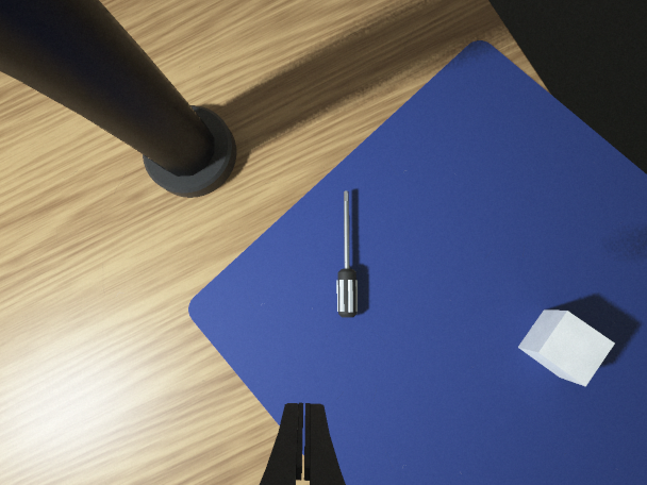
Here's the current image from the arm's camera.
Q1. Which of the screwdriver near [347, 273] and the cube near [566, 346] is closer to the fingertips?
A1. Of the cube near [566, 346] and the screwdriver near [347, 273], the one the claw is nearest to is the screwdriver.

Q2. Which of the spot at pixel [279, 119] and the spot at pixel [372, 295] is closer to the fingertips?
A2. Of the spot at pixel [372, 295] and the spot at pixel [279, 119], the one the claw is nearest to is the spot at pixel [372, 295].

